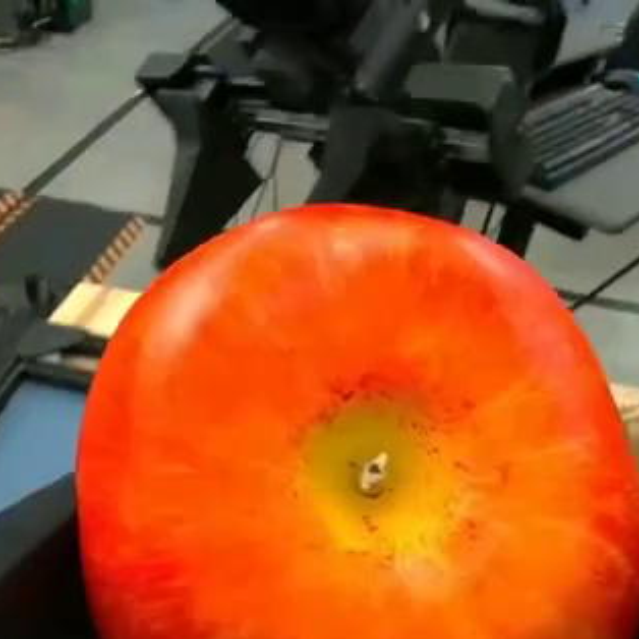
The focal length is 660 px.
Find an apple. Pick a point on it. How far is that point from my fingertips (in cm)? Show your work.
Where the fingertips would meet: pixel (347, 487), depth ~ 11.0 cm
Apple: pixel (365, 528), depth ~ 7.3 cm
Ahead = object depth - fingertip depth = 7.3 - 11.0 = -3.7 cm
Right of the fingertips ~ -0.1 cm
Down from the fingertips ~ -0.2 cm
Straight-line distance = sqrt(ahead**2 + right**2 + down**2) = sqrt((-3.7)**2 + (-0.1)**2 + (-0.2)**2) = 3.7 cm
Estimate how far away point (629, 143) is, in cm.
108.1
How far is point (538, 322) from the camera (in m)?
0.079
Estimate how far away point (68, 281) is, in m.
2.305
